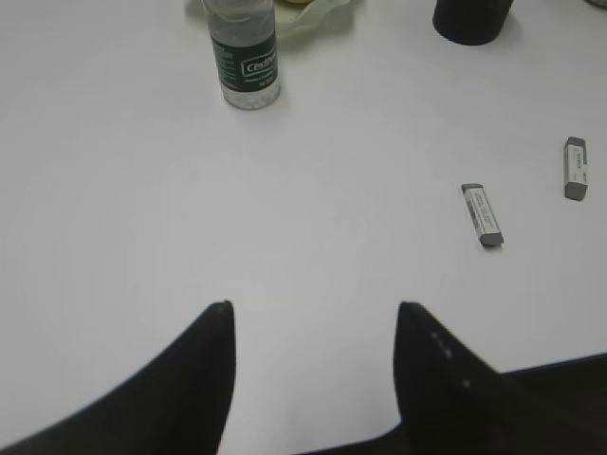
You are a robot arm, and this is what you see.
Query: Which way and how far, on each of its three axes, should the hand travel to reach the bottle at column 241, row 24?
Result: I can touch the bottle at column 241, row 24 with my fingertips by moving 5.6 cm to the left, 8.1 cm up and 31.8 cm forward.
Query: left or right for the grey-white eraser at column 576, row 155
Result: Relative to the gripper, the grey-white eraser at column 576, row 155 is on the right.
